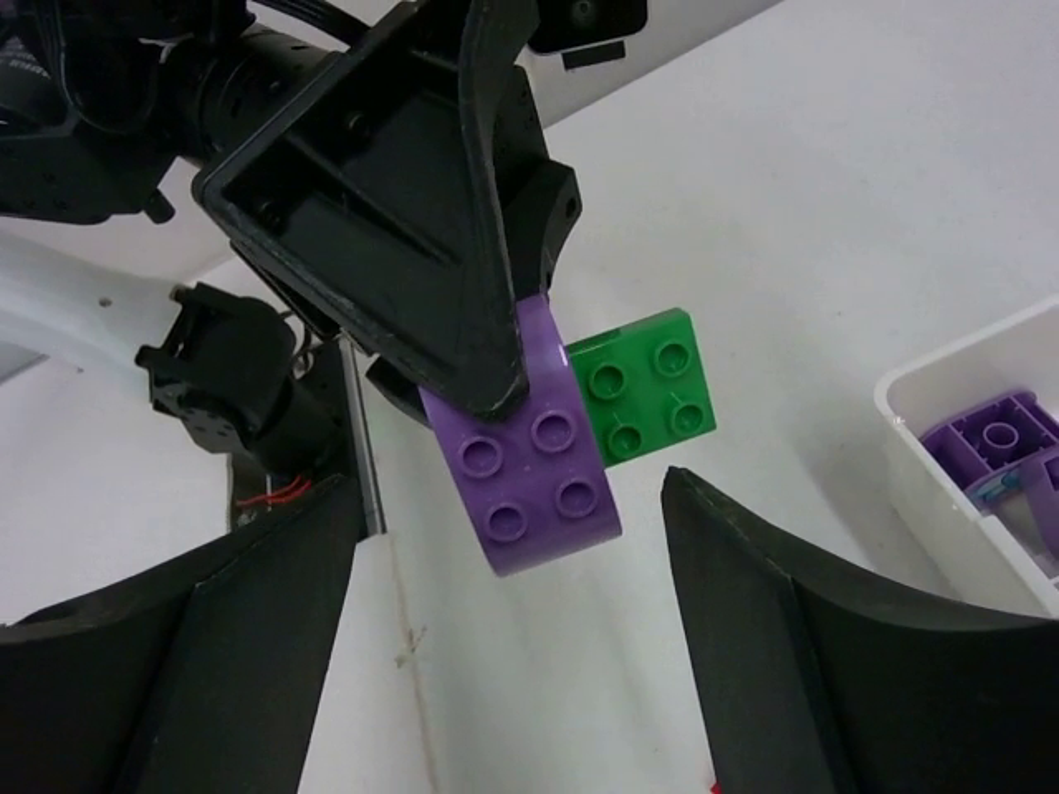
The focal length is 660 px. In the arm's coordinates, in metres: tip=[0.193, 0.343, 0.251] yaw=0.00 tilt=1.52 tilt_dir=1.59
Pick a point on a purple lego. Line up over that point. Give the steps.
Purple lego: at (527, 472)
Spot straight below the gripper: (509, 486)
Error right in the picture ≈ 0.006 m
Error up in the picture ≈ -0.002 m
Picture right, in the arm's axes = (cos(yaw), sin(yaw)) = (cos(0.00), sin(0.00)) = (1.000, 0.000)
Picture up, in the arm's axes = (-sin(yaw), cos(yaw)) = (0.000, 1.000)
Move = error right × picture right + error up × picture up = 0.006 × (1.000, 0.000) + (-0.002) × (0.000, 1.000) = (0.006, -0.002) m
New position = tip + move = (0.193, 0.343) + (0.006, -0.002) = (0.199, 0.341) m
Distance to move = √(0.006² + (-0.002)²) = 0.006 m
Lined up to begin with (within 0.02 m)? 0.006 < 0.02, so yes
